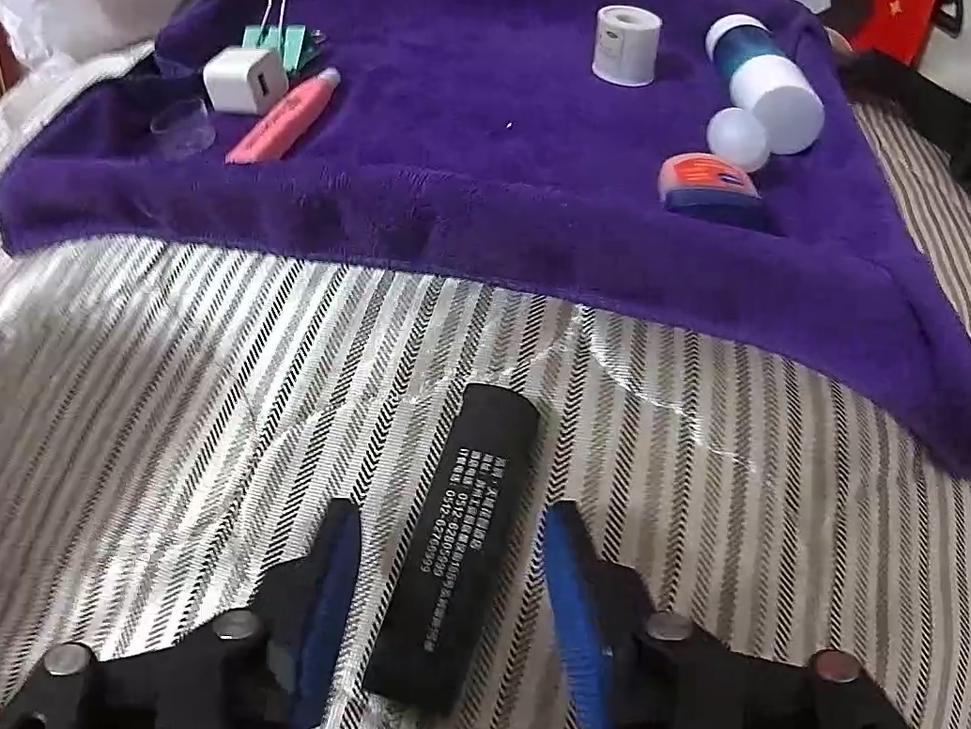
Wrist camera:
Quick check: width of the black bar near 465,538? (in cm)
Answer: 2cm.
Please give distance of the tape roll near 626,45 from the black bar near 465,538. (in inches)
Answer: 8in.
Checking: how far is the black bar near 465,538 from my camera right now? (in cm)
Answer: 12cm.
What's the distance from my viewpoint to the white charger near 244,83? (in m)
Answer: 0.22m.
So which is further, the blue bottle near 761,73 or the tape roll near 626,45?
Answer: The tape roll.
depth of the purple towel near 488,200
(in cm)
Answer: 14cm.
